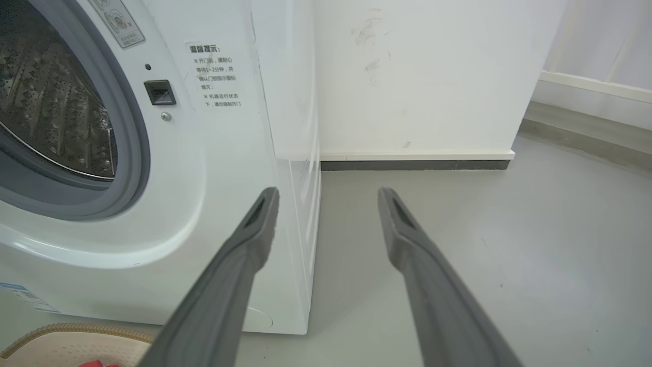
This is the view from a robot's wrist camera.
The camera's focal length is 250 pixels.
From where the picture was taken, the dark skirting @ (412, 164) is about 36.6 in away.
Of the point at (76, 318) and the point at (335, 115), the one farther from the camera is the point at (335, 115).
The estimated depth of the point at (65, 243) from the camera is 14.8 in.
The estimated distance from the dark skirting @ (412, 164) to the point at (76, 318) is 40.8 in.
